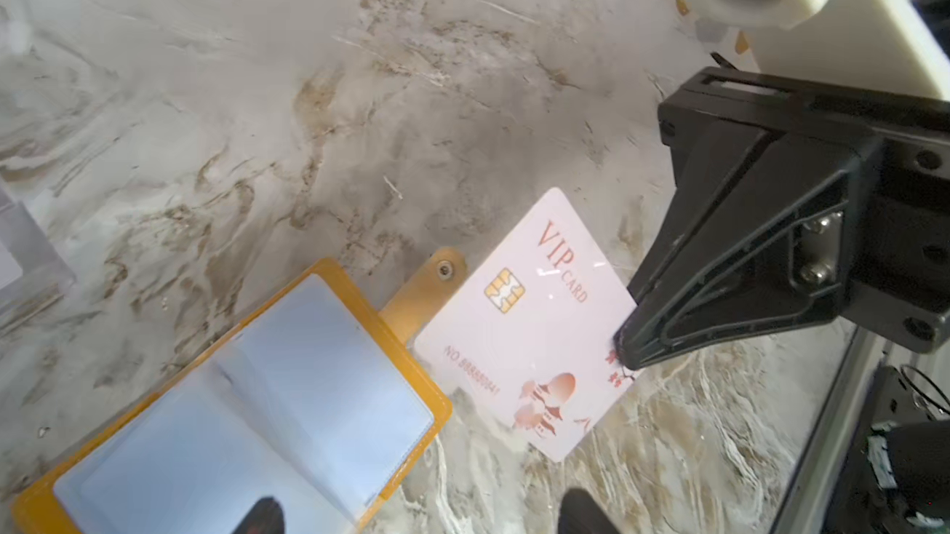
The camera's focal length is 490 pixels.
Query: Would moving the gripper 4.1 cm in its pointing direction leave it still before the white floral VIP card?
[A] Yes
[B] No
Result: A
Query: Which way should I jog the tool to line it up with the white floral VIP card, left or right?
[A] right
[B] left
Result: A
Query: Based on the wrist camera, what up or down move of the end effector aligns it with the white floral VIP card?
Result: 0.3 cm up.
